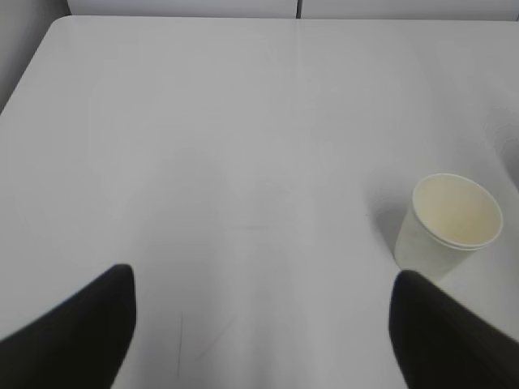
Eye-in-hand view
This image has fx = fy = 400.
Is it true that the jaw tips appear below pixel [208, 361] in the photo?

no

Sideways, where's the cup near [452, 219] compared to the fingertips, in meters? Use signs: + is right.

0.177

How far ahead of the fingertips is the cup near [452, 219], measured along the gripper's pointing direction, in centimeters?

24.2

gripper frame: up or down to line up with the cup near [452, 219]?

down

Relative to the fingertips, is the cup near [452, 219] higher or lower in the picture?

higher

